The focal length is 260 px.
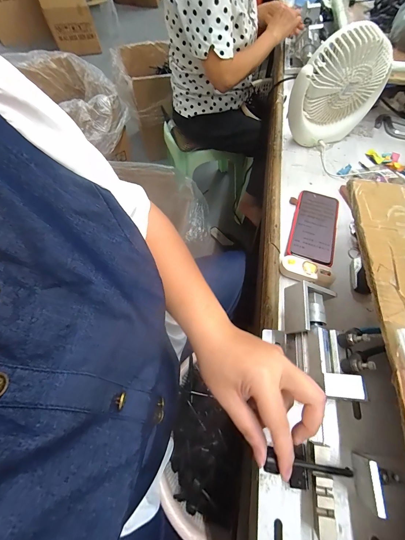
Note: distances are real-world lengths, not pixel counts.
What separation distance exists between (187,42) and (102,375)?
2.709ft

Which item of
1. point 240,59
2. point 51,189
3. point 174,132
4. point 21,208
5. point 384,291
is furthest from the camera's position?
point 174,132

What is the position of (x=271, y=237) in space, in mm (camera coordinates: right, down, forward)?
(128, -63, 447)

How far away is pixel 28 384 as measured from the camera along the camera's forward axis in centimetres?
19.1

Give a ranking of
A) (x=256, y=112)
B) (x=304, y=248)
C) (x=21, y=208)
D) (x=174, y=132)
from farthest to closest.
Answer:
(x=174, y=132) > (x=256, y=112) > (x=304, y=248) > (x=21, y=208)

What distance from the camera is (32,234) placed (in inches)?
7.70

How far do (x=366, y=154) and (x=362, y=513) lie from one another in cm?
61.2

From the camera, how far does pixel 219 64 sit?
599mm

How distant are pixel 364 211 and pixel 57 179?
1.102 feet

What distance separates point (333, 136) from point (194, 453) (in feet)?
2.311

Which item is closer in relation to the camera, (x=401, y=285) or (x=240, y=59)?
(x=401, y=285)

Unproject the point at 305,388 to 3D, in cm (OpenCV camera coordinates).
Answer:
(9.3, 10.2, 22.9)

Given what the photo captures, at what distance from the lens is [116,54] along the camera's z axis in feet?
3.999

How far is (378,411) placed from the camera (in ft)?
0.940

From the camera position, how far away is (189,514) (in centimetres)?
46.1

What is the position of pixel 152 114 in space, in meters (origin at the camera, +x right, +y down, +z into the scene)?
(-0.248, -0.815, 1.278)

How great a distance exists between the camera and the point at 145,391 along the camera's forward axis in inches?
9.94

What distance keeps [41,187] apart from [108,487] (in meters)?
0.232

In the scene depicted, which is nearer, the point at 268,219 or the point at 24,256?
the point at 24,256

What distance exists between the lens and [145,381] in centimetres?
25.4

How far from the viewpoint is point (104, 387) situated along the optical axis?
0.717 feet

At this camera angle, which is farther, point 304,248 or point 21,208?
point 304,248

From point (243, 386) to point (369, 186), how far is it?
0.985 feet
